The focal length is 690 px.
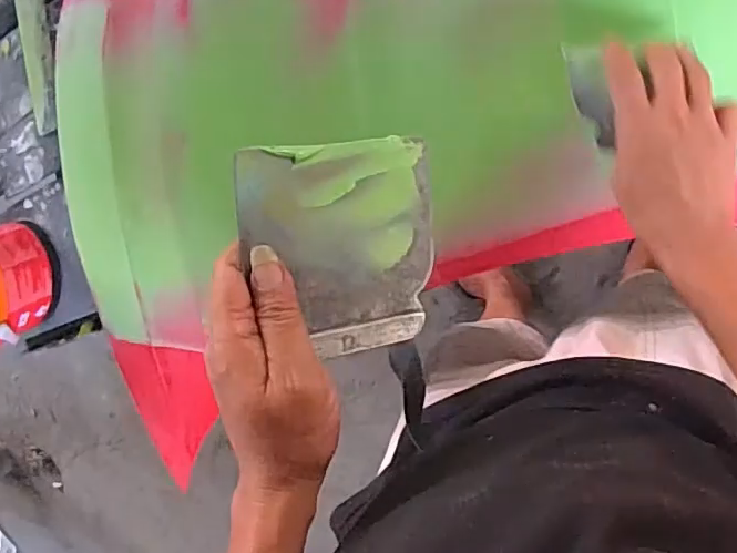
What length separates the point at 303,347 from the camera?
13.93 inches

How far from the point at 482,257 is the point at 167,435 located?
1.688 feet

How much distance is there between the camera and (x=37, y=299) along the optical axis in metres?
0.85

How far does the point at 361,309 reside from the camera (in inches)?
15.50

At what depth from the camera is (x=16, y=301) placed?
0.79 metres

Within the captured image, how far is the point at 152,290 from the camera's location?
29.79 inches

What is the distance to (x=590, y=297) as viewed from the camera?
4.481 feet

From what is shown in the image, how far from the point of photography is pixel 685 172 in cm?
41.2

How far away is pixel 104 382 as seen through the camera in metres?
1.89

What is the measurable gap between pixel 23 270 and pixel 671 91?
2.474 ft

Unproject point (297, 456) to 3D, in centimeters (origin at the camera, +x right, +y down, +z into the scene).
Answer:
(-3.9, 9.2, 34.9)

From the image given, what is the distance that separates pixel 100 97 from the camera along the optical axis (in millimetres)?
707

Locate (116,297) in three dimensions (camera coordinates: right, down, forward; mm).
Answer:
(-312, 15, 800)

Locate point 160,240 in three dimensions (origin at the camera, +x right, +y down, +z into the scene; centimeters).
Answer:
(-23.1, -4.6, 73.4)
